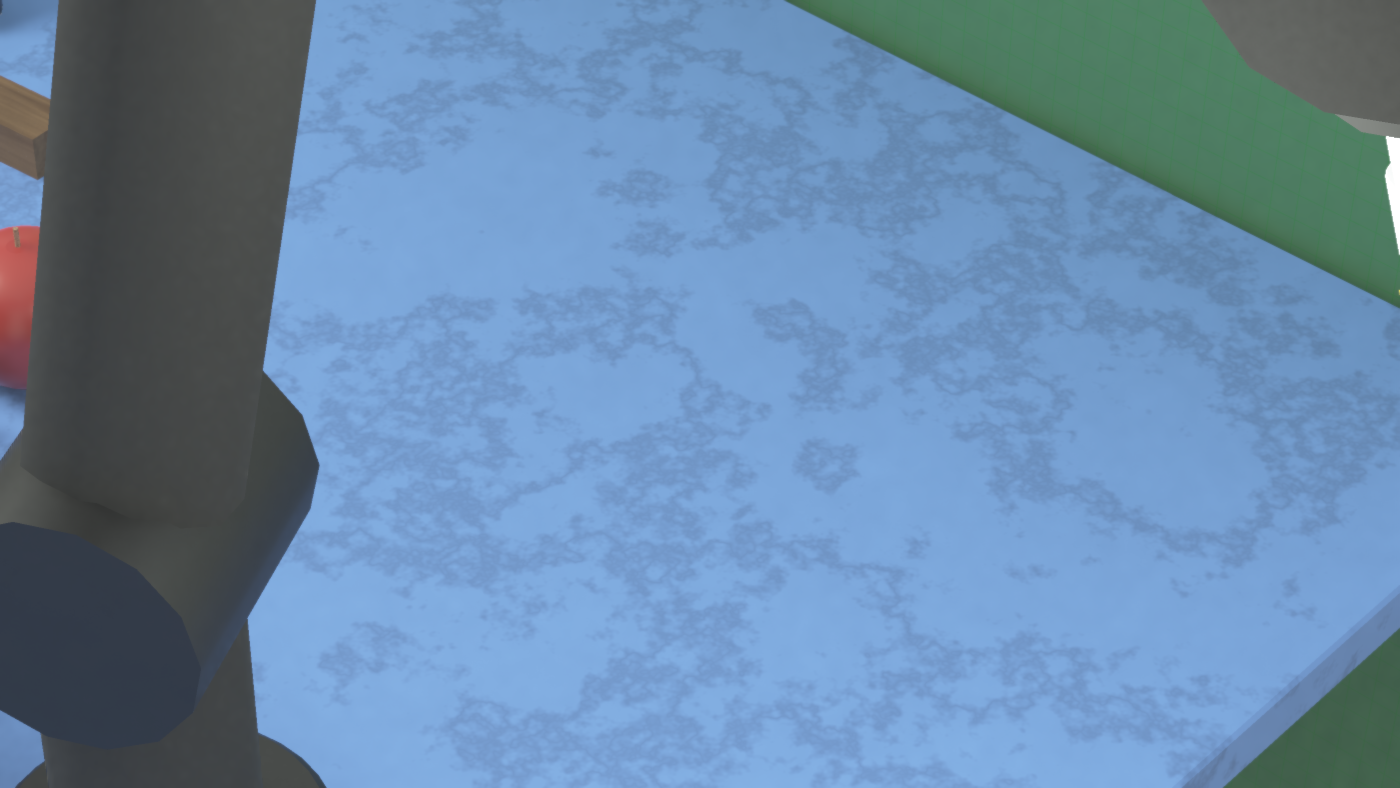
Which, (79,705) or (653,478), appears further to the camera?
(653,478)

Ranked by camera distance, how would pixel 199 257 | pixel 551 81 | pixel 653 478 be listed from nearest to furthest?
pixel 199 257
pixel 653 478
pixel 551 81

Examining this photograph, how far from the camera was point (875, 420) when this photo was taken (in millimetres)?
1638

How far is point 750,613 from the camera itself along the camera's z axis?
153.4cm

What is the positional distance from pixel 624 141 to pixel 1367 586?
0.478 metres

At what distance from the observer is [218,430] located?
1201 mm

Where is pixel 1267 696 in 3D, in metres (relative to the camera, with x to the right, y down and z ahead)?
(0.245, 0.131, 1.498)

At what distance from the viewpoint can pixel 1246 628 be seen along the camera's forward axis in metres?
1.531

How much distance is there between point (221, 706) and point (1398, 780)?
0.819m

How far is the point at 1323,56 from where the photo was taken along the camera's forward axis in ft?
3.013

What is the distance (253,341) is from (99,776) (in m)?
0.211

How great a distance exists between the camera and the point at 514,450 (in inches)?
63.66

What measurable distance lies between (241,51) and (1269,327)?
2.462ft

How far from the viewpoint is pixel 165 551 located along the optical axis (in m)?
1.213

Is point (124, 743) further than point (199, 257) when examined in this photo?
Yes

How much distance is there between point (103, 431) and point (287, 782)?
0.260 meters

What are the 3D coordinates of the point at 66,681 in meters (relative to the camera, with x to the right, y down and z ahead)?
(-0.228, 0.103, 1.246)

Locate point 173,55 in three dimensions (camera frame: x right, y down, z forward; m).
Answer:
(-0.164, -0.105, 1.077)

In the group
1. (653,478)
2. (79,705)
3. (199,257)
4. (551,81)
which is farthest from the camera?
(551,81)

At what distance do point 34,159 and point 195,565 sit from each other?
23.52 inches

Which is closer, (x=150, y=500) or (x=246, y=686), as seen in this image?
(x=150, y=500)

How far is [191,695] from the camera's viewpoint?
1231 mm

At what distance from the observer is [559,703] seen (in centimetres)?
148.8
